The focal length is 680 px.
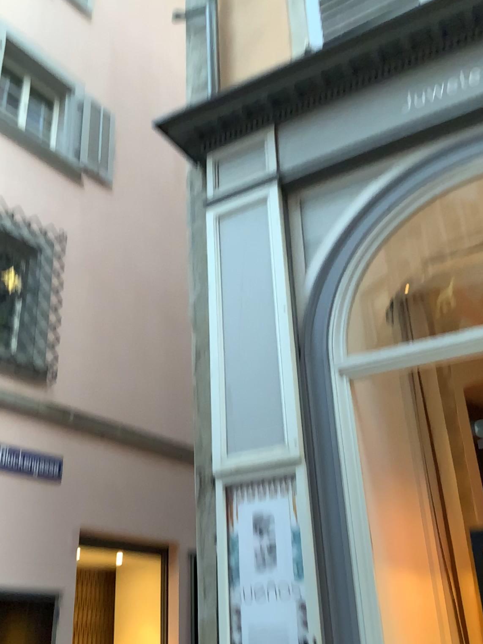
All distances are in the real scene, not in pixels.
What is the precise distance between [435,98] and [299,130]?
82cm

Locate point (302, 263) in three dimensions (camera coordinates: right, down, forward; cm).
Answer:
(34, -33, 385)

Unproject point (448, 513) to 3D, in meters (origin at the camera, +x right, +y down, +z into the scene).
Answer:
(1.20, 1.12, 4.00)

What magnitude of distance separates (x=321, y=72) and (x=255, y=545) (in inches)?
106

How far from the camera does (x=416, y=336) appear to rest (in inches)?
177

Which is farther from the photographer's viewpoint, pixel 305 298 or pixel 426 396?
pixel 426 396

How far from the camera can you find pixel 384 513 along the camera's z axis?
346 centimetres

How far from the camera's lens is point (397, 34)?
388cm

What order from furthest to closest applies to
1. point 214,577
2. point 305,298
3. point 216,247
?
point 216,247 > point 305,298 > point 214,577

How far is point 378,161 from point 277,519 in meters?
2.05

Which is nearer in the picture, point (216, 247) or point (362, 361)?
point (362, 361)

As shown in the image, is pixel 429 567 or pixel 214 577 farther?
pixel 429 567

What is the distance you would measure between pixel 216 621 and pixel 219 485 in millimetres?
649

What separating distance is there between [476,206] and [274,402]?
5.07 ft

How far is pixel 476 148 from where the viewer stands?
3.59 metres

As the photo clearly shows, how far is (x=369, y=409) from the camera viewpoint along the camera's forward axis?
368 centimetres

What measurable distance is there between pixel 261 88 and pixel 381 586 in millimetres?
2894

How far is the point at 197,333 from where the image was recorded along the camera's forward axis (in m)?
4.11

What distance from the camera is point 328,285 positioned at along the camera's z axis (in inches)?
147

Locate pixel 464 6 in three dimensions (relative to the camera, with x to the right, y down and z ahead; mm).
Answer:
(1217, -1725, 3760)

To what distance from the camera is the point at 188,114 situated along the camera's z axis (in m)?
4.39

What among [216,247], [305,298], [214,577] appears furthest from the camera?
[216,247]

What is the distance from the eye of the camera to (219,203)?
4263 millimetres
